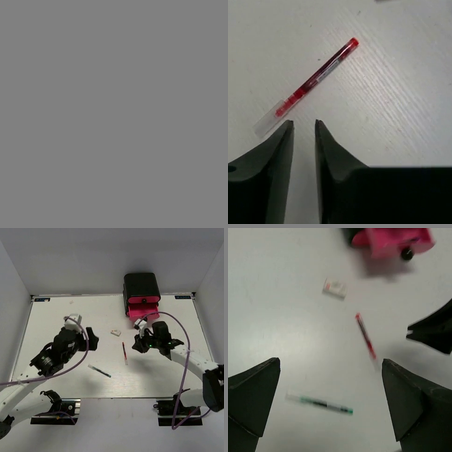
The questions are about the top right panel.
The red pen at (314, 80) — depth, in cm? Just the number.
24.7
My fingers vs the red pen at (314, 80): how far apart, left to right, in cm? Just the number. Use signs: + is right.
0.6
